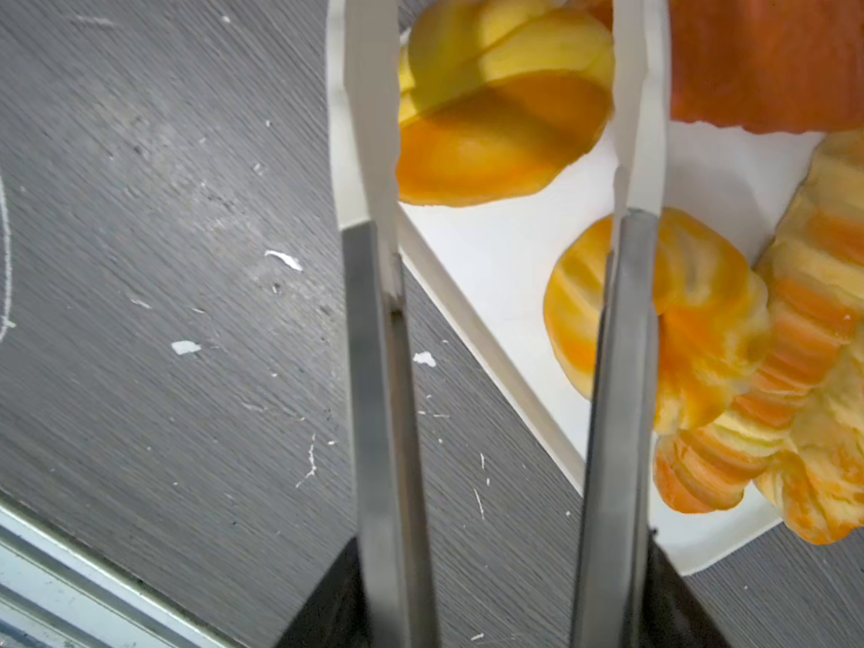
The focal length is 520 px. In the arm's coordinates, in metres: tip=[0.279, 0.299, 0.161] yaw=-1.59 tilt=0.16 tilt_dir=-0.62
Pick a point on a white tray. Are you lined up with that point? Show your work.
White tray: at (482, 254)
Going straight down, the gripper lands at: (466, 272)
Offset right in the picture ~ 0.007 m
Offset up in the picture ~ 0.008 m
Picture right, in the arm's axes = (cos(yaw), sin(yaw)) = (cos(-1.59), sin(-1.59)) = (-0.019, -1.000)
Picture up, in the arm's axes = (-sin(yaw), cos(yaw)) = (1.000, -0.019)
Move = offset right * picture right + offset up * picture up = 0.007 * (-0.019, -1.000) + 0.008 * (1.000, -0.019) = (0.008, -0.007) m
New position = tip + move = (0.279, 0.299) + (0.008, -0.007) = (0.287, 0.292) m
Distance to move = sqrt(0.008**2 + (-0.007)**2) = 0.011 m
Lined up (within 0.02 m)? 0.011 < 0.02, so yes
